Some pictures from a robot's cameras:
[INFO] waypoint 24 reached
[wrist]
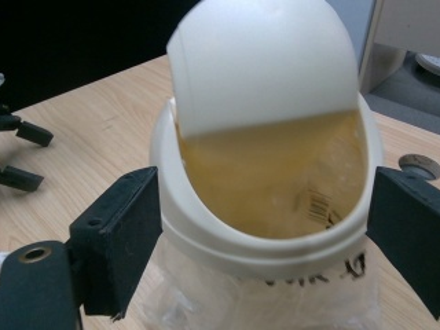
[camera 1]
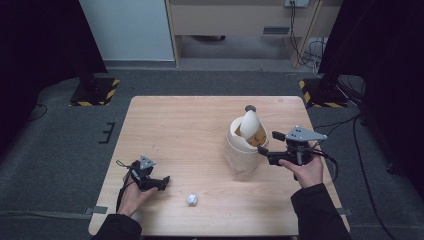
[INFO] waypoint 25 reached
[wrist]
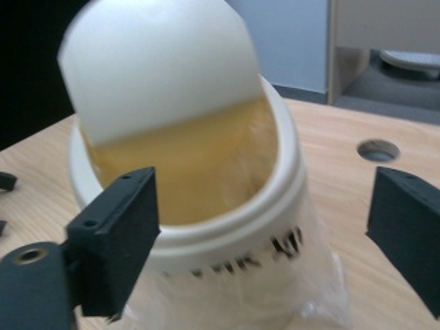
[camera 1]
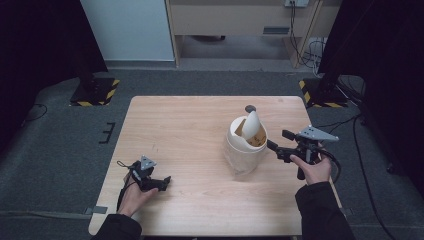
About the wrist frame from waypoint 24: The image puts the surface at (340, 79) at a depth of 133 millimeters.
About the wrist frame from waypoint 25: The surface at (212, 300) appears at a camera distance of 155 millimeters.
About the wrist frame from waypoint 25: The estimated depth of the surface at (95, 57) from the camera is 131 millimeters.
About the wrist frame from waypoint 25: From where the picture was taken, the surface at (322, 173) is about 349 millimeters away.
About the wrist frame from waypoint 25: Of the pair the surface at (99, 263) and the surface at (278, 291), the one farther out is the surface at (278, 291).
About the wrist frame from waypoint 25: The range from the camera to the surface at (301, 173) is 154 millimeters.
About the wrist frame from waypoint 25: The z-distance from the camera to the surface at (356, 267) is 251 millimeters.
